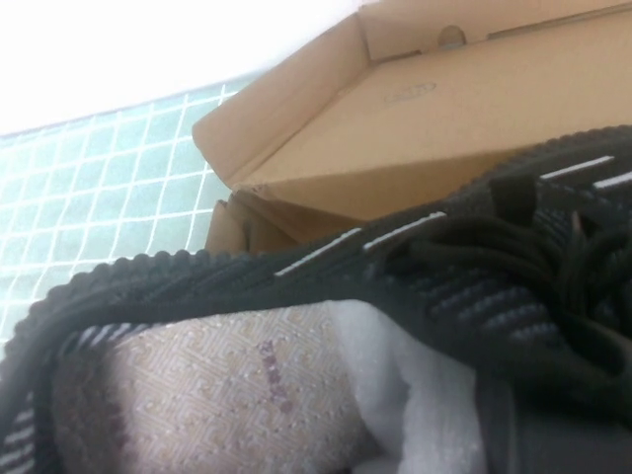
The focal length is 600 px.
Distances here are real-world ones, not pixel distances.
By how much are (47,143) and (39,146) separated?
1.7cm

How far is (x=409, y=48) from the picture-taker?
17.82 inches

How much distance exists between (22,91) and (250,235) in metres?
0.468

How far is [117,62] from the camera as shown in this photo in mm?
574

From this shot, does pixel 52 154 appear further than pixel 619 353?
Yes

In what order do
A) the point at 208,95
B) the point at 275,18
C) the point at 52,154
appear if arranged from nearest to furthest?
1. the point at 275,18
2. the point at 208,95
3. the point at 52,154

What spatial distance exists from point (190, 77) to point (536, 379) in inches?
21.34

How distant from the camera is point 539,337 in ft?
0.337

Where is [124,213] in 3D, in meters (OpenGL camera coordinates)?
(-0.200, 0.038, -0.637)

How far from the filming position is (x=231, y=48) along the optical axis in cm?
52.0

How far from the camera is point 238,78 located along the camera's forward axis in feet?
1.860

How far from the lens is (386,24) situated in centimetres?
44.5

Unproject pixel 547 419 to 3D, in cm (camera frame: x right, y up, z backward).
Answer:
(3.0, -2.2, -7.9)

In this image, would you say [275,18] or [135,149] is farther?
[135,149]

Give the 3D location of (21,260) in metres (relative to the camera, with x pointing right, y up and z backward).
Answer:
(-0.343, -0.012, -0.709)

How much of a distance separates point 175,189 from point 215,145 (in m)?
0.293

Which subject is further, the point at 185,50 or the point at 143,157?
the point at 143,157

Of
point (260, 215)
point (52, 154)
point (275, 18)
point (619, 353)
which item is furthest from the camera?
point (52, 154)

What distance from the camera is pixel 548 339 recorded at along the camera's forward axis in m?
0.099

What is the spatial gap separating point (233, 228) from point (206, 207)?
24.9 cm

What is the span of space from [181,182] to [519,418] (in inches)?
21.78

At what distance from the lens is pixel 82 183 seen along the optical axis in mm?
698

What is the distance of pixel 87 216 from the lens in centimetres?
67.2
